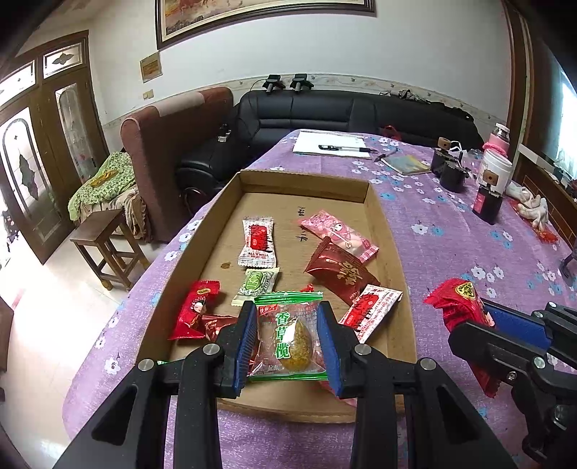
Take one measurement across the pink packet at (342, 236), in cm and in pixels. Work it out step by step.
True size ≈ 9.0 cm
Opposite edges: (310, 216), (373, 256)
Size in pixels = √((373 - 310)² + (256 - 216)²) = 75 px
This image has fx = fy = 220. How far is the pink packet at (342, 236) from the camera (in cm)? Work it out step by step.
Distance = focal length · true size / size in pixels = 220 · 9.0 / 75 = 26.4 cm
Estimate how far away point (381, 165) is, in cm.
44.7
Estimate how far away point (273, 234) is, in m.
0.27
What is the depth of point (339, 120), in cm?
123.5
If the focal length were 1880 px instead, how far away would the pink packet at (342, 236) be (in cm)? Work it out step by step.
Distance = focal length · true size / size in pixels = 1880 · 9.0 / 75 = 225.6 cm
